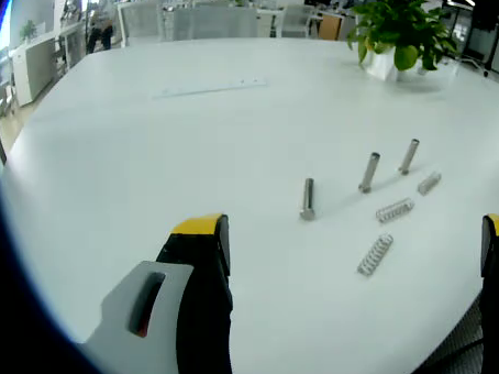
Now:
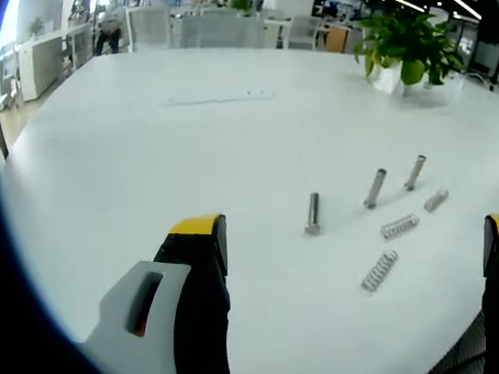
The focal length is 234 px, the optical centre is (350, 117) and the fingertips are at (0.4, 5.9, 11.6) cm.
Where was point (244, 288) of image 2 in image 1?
[242, 276]
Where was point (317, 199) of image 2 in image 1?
[311, 185]
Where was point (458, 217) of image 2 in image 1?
[453, 201]
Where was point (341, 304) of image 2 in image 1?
[337, 290]
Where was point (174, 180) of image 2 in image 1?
[171, 173]
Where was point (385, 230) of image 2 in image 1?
[380, 214]
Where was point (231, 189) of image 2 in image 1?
[227, 179]
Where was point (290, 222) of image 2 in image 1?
[285, 208]
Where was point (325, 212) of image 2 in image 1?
[320, 197]
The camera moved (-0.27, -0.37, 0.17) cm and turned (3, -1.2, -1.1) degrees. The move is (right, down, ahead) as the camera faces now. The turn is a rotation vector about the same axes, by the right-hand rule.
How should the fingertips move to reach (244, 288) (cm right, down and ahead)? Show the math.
Same point in image 1: (242, 276)
Lens distortion: too large to triangulate
Estimated depth ≈ 14.8 cm
Right of the camera ≈ -9.4 cm
Down from the camera ≈ 15.1 cm
From the fingertips = (right, down, depth) - fingertips = (-9.4, 15.1, 14.8) - (0.4, 5.9, 11.6) = (-9.8, 9.2, 3.2) cm
Between the fingers? no
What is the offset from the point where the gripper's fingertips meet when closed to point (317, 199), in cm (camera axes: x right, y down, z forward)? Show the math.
Same point in image 1: (311, 185)
Lens distortion: small
With the camera's turn undone = (311, 185) rotated by (-3, 1.2, 1.1) degrees = (314, 198)
Disparity in x = 314 - 317 = -3 px, too small to triangulate
Estimated depth ≈ 27.3 cm
Right of the camera ≈ -4.2 cm
Down from the camera ≈ 10.1 cm
From the fingertips = (right, down, depth) - fingertips = (-4.2, 10.1, 27.3) - (0.4, 5.9, 11.6) = (-4.6, 4.2, 15.7) cm
Between the fingers? no
